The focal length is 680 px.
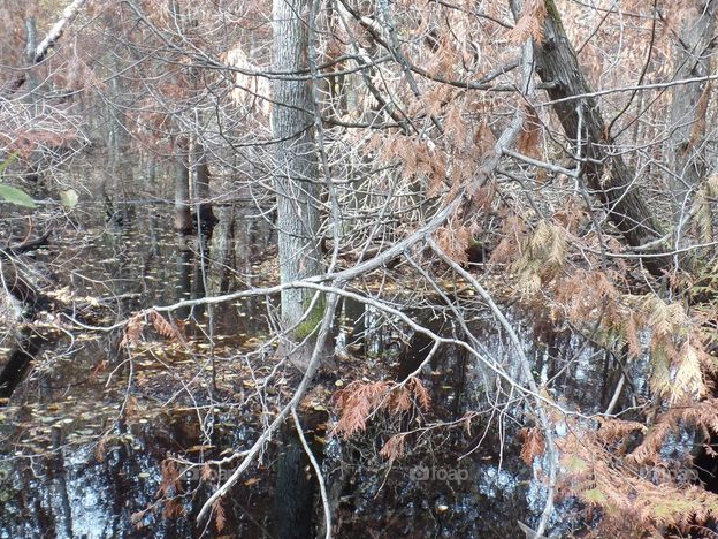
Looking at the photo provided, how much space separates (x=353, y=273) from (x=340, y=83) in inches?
271

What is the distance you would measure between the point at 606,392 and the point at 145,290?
700 cm

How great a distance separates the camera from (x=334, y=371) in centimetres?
778

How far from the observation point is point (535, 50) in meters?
3.97

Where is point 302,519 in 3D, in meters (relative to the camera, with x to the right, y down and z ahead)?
(-0.44, 1.95, 5.20)

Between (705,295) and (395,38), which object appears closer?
(395,38)

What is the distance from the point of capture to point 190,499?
536cm

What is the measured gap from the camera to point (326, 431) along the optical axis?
21.4ft

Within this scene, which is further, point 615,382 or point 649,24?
point 615,382

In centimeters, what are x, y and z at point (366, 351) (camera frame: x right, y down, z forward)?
(10, 104, 850)

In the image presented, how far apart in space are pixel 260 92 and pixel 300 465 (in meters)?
3.92

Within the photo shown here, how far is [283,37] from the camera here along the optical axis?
7.15 m

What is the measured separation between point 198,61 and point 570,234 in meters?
2.51

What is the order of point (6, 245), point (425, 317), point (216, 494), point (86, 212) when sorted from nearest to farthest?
point (216, 494), point (6, 245), point (425, 317), point (86, 212)

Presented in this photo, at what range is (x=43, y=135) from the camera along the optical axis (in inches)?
240

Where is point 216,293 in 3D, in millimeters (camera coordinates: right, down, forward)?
(-2141, 376, 10550)

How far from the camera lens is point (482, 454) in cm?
609

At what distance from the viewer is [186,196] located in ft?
45.9

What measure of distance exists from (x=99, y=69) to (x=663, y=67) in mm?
9012

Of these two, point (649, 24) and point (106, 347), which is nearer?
point (649, 24)

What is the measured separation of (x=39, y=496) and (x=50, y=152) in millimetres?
3137

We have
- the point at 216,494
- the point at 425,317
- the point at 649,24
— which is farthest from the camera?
the point at 425,317

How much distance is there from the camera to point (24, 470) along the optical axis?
580 centimetres
